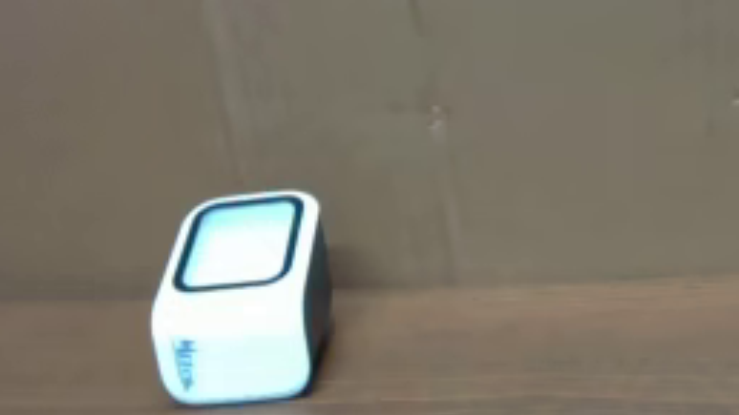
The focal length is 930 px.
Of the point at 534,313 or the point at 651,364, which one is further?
the point at 534,313

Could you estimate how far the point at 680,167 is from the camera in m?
0.581

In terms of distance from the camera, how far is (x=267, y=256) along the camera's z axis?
55.9 centimetres

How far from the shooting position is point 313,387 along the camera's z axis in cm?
54.4

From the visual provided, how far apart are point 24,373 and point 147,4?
0.261 metres

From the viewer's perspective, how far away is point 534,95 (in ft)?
1.955

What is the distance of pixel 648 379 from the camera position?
19.16 inches

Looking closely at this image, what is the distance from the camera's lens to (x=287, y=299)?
52.6 centimetres

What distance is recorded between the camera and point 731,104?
0.558 meters

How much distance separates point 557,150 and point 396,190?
11.5 centimetres

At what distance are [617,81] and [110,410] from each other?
0.367 meters

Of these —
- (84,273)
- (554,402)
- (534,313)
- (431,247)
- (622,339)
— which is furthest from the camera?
(84,273)

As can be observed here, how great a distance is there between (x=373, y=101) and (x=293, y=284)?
15.8cm

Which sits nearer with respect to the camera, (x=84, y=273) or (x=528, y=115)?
(x=528, y=115)

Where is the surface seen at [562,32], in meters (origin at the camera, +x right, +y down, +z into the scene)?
(0.120, -0.106, 0.578)

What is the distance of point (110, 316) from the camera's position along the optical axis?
71.0cm

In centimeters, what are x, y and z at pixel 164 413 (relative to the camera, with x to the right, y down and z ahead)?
(-11.8, 12.1, 54.6)

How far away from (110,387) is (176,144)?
0.617 ft

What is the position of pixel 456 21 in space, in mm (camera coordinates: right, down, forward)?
(57, -115, 598)

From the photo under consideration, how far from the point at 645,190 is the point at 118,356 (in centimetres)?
36.6

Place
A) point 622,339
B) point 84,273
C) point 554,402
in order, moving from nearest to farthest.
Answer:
point 554,402, point 622,339, point 84,273

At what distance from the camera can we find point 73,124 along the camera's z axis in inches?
28.15
